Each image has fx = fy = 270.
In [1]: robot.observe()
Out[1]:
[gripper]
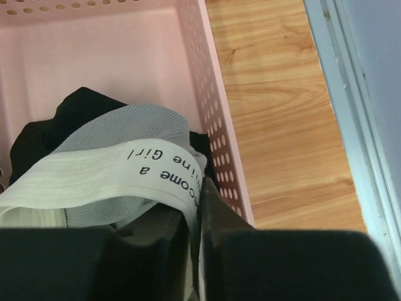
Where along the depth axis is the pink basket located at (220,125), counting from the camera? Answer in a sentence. The distance from the camera to the pink basket located at (220,125) is 220 millimetres.
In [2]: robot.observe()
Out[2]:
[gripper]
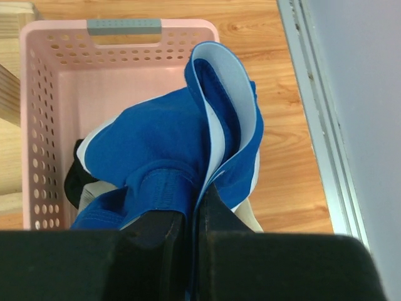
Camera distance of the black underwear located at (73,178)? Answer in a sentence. In camera coordinates, the black underwear located at (73,178) has a depth of 285 millimetres.
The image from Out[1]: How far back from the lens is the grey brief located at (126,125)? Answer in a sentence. From the lens, the grey brief located at (126,125) is about 166 millimetres away.
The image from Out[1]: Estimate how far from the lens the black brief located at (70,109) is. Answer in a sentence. Judging by eye, the black brief located at (70,109) is 251 millimetres from the camera.
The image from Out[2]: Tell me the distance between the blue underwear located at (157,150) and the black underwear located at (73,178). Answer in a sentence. In the real scene, the blue underwear located at (157,150) and the black underwear located at (73,178) are separated by 188 millimetres, point to point.
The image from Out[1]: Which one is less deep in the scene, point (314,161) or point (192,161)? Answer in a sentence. In the depth comparison of point (314,161) and point (192,161), the closer one is point (192,161).
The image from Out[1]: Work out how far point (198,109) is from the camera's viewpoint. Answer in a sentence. The range from the camera to point (198,109) is 287 millimetres.
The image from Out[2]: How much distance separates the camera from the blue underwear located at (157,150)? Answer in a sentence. The blue underwear located at (157,150) sits 137 millimetres from the camera.
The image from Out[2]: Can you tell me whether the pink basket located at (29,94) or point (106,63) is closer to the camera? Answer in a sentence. Looking at the pink basket located at (29,94) and point (106,63), what sits nearer the lens is the pink basket located at (29,94).
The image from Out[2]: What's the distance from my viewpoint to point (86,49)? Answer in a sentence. Judging by eye, point (86,49) is 322 millimetres from the camera.
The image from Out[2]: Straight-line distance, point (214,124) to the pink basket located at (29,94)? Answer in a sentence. Measured in 3D, the distance from point (214,124) to the pink basket located at (29,94) is 229 millimetres.
